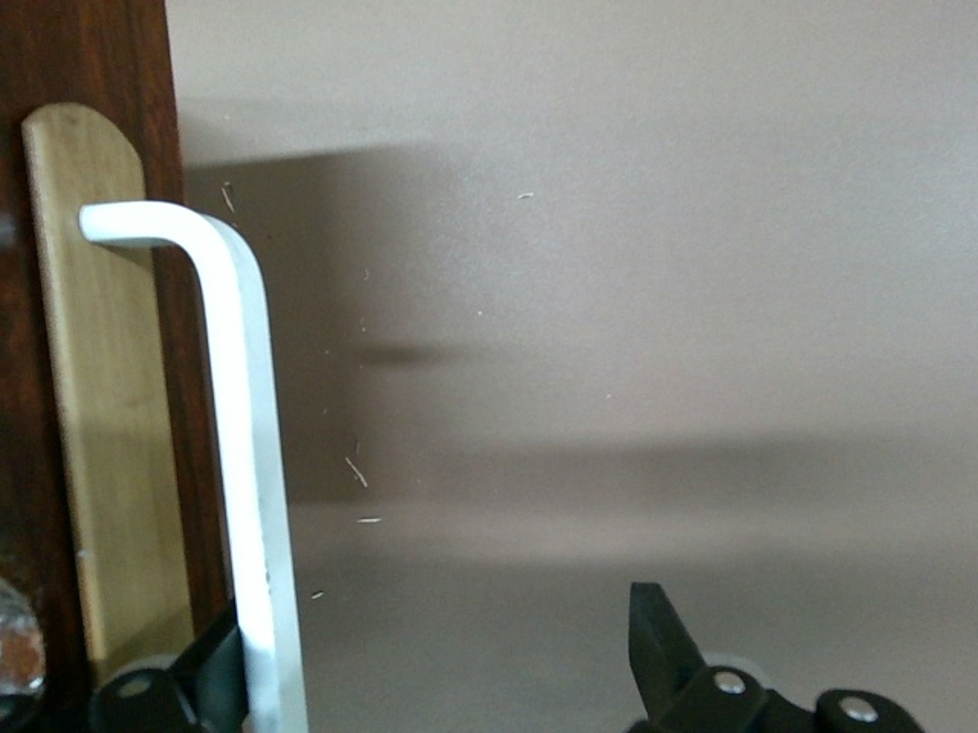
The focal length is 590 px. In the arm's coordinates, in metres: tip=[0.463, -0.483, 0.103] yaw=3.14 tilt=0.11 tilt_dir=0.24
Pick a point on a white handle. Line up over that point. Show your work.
White handle: pixel (236, 312)
Going straight down, the gripper lands at: (496, 479)
Gap right in the picture ≈ -0.035 m
Gap up in the picture ≈ 0.080 m
Picture right, in the arm's axes = (cos(yaw), sin(yaw)) = (cos(3.14), sin(3.14)) = (-1.000, 0.002)
Picture up, in the arm's axes = (-sin(yaw), cos(yaw)) = (-0.002, -1.000)
Move = gap right × picture right + gap up × picture up = -0.035 × (-1.000, 0.002) + 0.080 × (-0.002, -1.000) = (0.035, -0.080) m
Goal = tip + move = (0.463, -0.483) + (0.035, -0.080) = (0.498, -0.563) m
Distance to move = √(0.035² + (-0.080)²) = 0.087 m
Lined up before the move (within 0.02 m)? 0.087 ≥ 0.02, so no
